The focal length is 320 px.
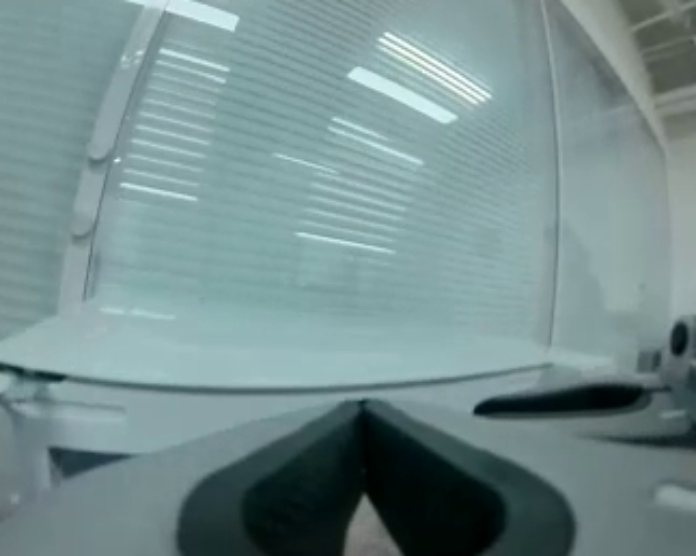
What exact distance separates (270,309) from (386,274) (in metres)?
0.24

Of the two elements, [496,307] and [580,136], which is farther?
[580,136]

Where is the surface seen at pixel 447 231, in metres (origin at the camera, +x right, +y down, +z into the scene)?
(0.231, -0.106, 0.732)

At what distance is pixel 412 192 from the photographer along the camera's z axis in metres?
0.68

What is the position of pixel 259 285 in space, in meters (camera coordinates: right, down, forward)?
(-0.142, 0.013, 0.514)

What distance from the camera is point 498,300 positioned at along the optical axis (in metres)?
0.84

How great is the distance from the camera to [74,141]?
13.41 inches

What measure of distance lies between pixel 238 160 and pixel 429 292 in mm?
477

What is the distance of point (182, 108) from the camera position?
42.8cm

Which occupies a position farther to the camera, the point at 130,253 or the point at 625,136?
the point at 625,136

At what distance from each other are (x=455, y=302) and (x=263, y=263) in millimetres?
467

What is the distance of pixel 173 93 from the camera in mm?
418

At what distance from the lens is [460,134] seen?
75.3cm

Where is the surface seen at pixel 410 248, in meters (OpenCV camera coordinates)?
(0.132, -0.060, 0.676)

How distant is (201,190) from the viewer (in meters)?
0.46

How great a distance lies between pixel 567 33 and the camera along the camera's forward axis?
114.0 cm

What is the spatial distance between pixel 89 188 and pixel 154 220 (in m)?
0.10

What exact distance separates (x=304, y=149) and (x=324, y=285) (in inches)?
9.63

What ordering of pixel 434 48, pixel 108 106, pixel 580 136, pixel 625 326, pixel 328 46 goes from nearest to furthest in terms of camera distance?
pixel 108 106 → pixel 328 46 → pixel 434 48 → pixel 580 136 → pixel 625 326

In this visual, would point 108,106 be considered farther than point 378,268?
No

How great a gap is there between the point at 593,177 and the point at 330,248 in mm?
1328

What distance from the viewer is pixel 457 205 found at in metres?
0.75

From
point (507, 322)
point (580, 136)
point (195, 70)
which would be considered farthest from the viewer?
point (580, 136)
